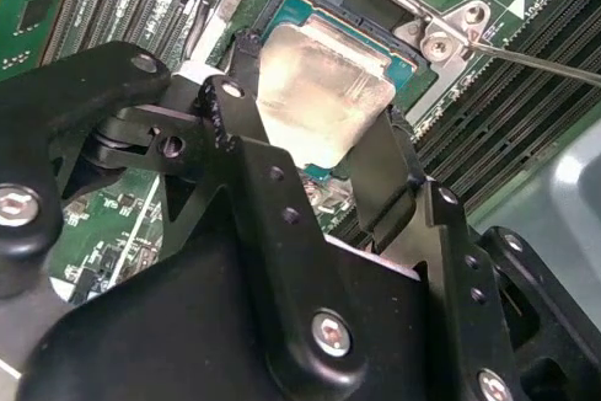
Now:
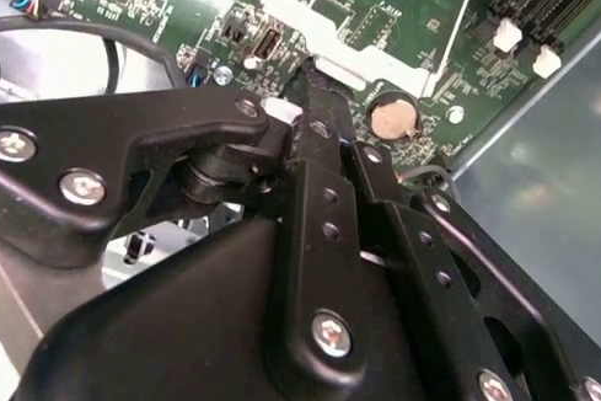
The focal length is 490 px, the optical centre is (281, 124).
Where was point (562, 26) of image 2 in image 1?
hidden
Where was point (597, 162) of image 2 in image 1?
hidden
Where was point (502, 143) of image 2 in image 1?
hidden
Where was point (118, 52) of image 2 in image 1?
hidden
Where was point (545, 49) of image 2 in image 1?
hidden
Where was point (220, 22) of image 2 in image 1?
[99, 252]
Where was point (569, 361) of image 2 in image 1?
on the gripper
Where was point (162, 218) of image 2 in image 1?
on the gripper
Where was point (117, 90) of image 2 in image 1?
hidden
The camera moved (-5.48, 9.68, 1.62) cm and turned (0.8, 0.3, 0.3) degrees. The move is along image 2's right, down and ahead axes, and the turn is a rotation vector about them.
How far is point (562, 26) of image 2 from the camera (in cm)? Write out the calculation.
Match in image 1: hidden, so can't triangulate
Depth by eye: about 18.4 cm
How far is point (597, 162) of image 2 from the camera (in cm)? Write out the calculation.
Match in image 1: hidden, so can't triangulate
Depth by eye: about 21.3 cm
